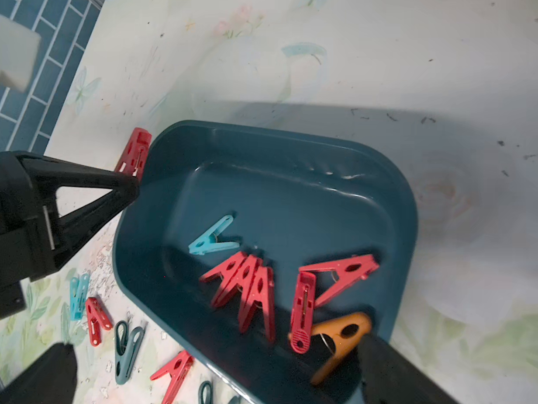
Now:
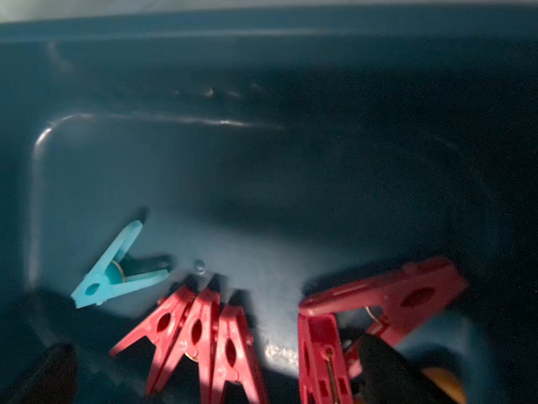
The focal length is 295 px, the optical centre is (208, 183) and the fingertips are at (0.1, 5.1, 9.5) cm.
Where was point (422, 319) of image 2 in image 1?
[354, 278]
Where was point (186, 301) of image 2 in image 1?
[244, 257]
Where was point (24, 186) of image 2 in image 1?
[180, 191]
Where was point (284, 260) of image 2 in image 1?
[298, 247]
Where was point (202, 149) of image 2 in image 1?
[271, 188]
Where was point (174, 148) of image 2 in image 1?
[257, 185]
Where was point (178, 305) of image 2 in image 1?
[239, 258]
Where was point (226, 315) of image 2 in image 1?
[262, 267]
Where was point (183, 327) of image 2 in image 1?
[239, 270]
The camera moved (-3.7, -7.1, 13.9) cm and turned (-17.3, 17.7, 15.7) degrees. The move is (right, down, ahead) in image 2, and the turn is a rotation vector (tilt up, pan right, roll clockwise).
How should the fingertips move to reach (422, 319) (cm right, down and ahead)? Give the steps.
Match in image 1: (354, 278)
Lens distortion: small
Without the rotation = (354, 278) rotated by (17.3, -17.7, -15.7) degrees = (256, 156)
Parallax in x = 256 - 422 = -166 px
Pixels from centre = 256 - 208 = 48 px
Depth = (focal length * move right - pixels from centre * move ahead) / parallax = (295 * (-3.7) - 48 * 13.9) / (-166) = (-1091.5 - 667.2) / (-166) = -1758.7 / (-166) = 10.6 cm
Right of the camera: about 7.7 cm
Down from the camera: about 4.6 cm
Offset = (right, down, depth) - fingertips = (7.7, 4.6, 10.6) - (0.1, 5.1, 9.5) = (7.6, -0.5, 1.1) cm
Between the fingers? no
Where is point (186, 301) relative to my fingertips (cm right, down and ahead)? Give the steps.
Match in image 1: (244, 257)
Lens distortion: small
Without the rotation = (244, 257) rotated by (17.3, -17.7, -15.7) degrees = (159, 167)
Parallax in y = 167 - 301 = -134 px
Pixels from centre = 167 - 183 = -16 px
Depth = (focal length * move down - pixels from centre * move ahead) / parallax = (295 * (-7.1) - (-16) * 13.9) / (-134) = (-2094.5 - (-222.4)) / (-134) = -1872.1 / (-134) = 14.0 cm
Right of the camera: about -1.0 cm
Down from the camera: about 5.3 cm
Offset = (right, down, depth) - fingertips = (-1.0, 5.3, 14.0) - (0.1, 5.1, 9.5) = (-1.1, 0.2, 4.5) cm
Between the fingers? no
